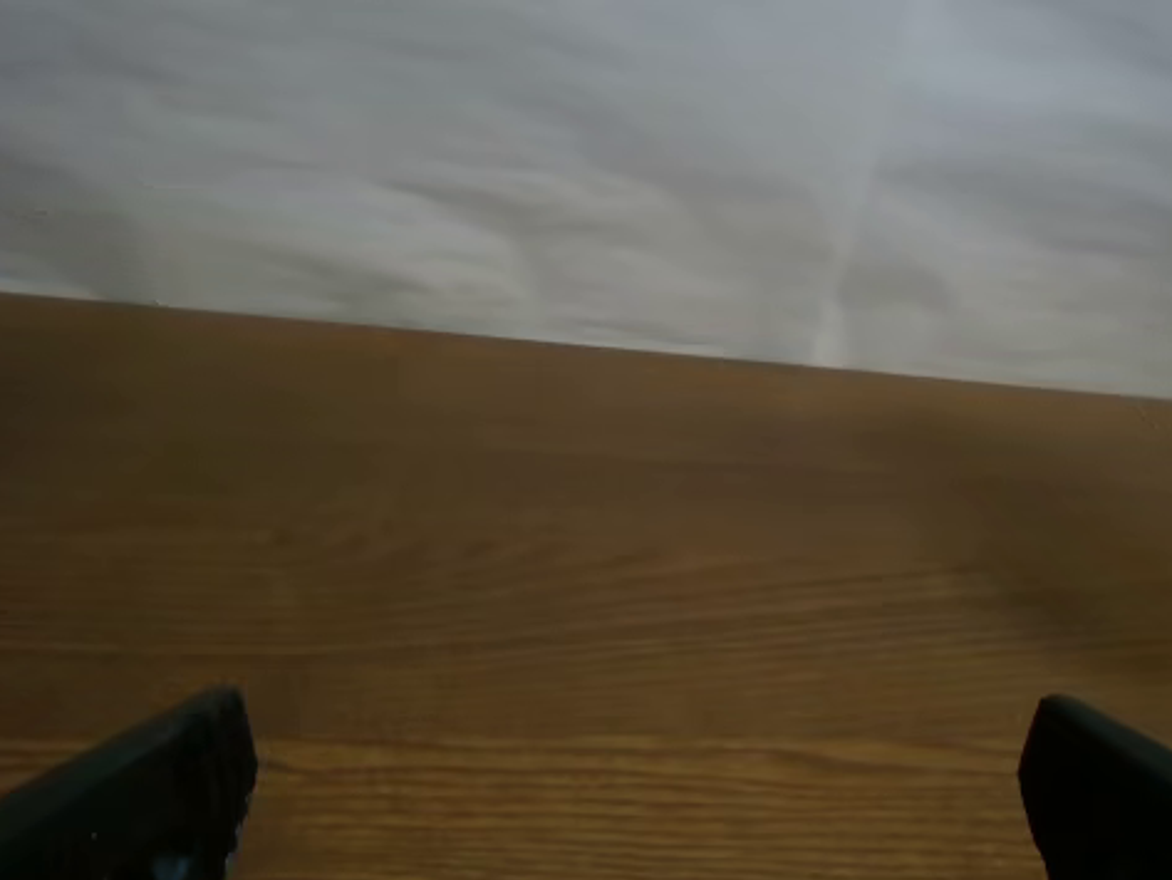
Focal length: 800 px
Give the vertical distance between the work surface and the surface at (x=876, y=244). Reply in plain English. Its height is 0.105 m.
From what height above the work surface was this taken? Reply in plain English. The camera is at 0.254 m.
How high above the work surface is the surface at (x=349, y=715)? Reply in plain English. Its height is 0.000 m.
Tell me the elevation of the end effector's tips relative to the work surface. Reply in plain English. I'd estimate 0.176 m.
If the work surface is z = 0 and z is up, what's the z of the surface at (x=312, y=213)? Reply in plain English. It's 0.078 m up.
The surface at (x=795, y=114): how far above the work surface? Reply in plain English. It's 0.189 m up.
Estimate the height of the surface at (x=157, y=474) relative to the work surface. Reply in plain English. Its height is 0.000 m.
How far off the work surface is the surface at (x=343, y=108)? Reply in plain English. It's 0.151 m up.
